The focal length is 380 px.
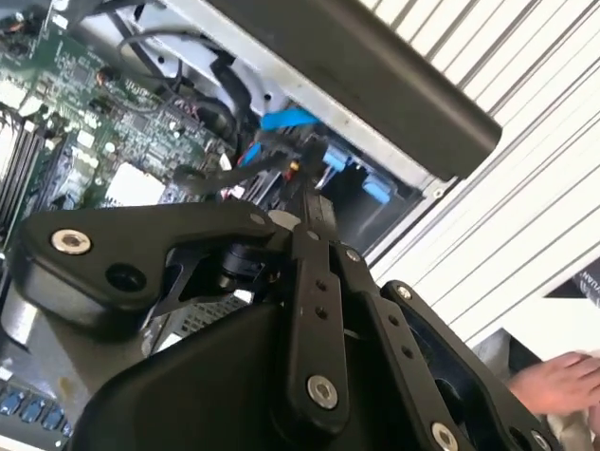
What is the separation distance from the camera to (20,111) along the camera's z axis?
336 mm

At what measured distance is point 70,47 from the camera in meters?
0.311

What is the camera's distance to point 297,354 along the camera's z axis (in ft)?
0.231

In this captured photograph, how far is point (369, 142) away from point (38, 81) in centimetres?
31.0

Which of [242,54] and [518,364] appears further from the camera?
[518,364]

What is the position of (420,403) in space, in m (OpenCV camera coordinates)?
(0.023, 0.034, 0.072)

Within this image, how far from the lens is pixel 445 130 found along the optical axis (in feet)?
0.594

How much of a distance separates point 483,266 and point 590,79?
197 mm

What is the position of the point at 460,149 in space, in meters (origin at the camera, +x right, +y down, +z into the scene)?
(0.079, -0.037, 0.185)

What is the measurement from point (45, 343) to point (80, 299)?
11 millimetres

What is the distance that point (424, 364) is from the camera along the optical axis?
8.4 cm

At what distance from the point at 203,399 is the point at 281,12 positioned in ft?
0.505

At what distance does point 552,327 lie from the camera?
581 millimetres

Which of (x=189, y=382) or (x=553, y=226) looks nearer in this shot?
(x=189, y=382)

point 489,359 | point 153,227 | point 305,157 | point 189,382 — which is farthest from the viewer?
point 489,359

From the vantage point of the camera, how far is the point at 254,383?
70 mm

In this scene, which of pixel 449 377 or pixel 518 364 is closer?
pixel 449 377

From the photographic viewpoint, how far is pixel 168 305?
9.6 cm

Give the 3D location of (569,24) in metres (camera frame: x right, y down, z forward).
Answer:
(0.206, -0.154, 0.286)

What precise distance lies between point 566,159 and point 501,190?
0.059m

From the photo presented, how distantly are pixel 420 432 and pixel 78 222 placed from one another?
7.7 cm

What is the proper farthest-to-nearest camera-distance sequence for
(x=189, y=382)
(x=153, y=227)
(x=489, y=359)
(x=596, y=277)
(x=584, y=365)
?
(x=489, y=359)
(x=584, y=365)
(x=596, y=277)
(x=153, y=227)
(x=189, y=382)

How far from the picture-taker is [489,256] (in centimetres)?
40.1
